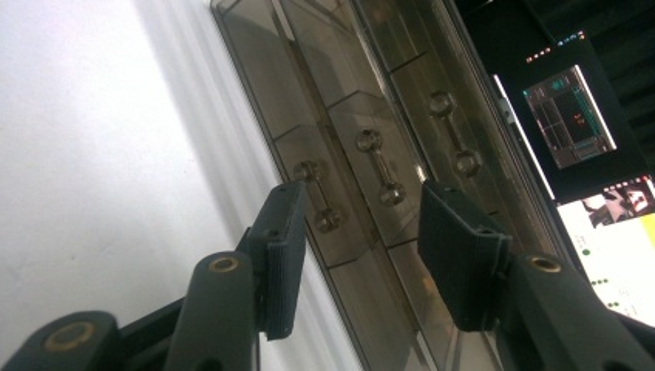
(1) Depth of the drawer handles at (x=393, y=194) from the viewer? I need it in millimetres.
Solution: 148 millimetres
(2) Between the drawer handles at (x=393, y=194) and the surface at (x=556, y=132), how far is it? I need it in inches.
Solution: 60.4 inches
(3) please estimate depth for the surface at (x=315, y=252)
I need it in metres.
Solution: 0.170 metres
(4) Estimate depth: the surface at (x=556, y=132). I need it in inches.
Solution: 53.7 inches
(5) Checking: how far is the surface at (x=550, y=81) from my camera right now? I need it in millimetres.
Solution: 1401 millimetres
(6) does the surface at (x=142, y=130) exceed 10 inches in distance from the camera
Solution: nope
